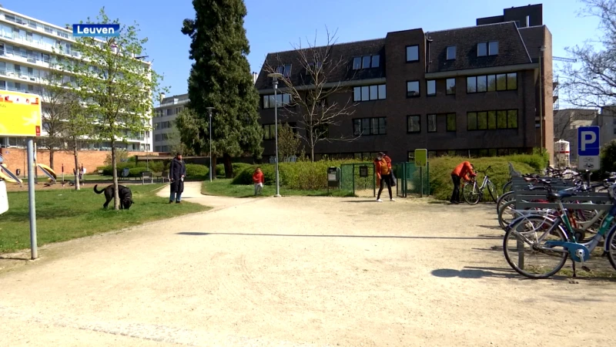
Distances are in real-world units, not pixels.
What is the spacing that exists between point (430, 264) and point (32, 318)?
17.2 feet

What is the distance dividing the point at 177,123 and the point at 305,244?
30.4m

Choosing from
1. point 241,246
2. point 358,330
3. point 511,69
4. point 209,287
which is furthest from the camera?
point 511,69

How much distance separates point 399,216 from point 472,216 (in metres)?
2.02

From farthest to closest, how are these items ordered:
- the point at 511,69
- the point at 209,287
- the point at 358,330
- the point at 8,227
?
the point at 511,69 → the point at 8,227 → the point at 209,287 → the point at 358,330

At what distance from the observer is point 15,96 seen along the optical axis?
24.7 ft

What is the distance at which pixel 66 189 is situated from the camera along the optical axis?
26.5m

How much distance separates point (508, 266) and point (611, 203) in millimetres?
1604

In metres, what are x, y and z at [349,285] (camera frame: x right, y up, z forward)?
(0.55, -1.46, 5.69)

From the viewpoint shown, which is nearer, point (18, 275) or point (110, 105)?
point (18, 275)

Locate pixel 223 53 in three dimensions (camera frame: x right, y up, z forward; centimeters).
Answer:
(-697, 990, 3609)

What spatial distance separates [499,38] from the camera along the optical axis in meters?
35.3

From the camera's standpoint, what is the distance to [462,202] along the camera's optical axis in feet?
51.0

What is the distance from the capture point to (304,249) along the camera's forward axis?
7898mm

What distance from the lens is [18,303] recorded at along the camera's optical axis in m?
5.33

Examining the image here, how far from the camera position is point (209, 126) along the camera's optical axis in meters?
35.6

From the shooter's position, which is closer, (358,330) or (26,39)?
(358,330)

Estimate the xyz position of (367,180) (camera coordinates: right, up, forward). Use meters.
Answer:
(2.73, -0.34, 20.00)

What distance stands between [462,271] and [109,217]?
9918 mm

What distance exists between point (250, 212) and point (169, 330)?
9.23m

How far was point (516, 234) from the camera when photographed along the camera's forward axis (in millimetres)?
6008

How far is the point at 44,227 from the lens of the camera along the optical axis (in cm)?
1093

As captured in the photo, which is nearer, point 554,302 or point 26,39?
point 554,302
